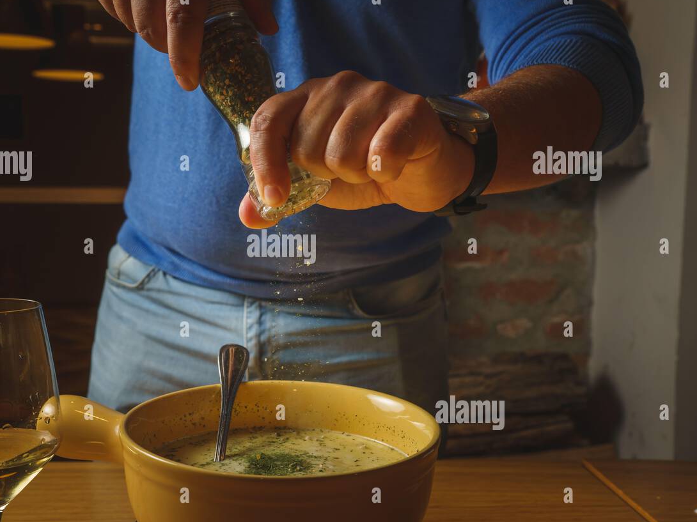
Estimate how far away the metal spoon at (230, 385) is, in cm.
67.3
